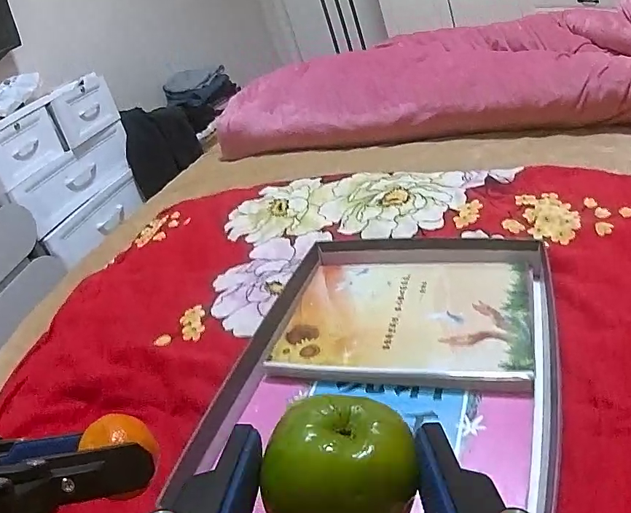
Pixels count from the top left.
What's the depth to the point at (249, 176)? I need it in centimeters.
79.0 cm
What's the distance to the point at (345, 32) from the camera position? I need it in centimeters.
313.9 cm
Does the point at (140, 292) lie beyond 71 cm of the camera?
nope
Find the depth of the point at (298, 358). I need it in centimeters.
34.3 cm
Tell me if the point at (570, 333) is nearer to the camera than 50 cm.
yep
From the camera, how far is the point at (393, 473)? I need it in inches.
3.8 in
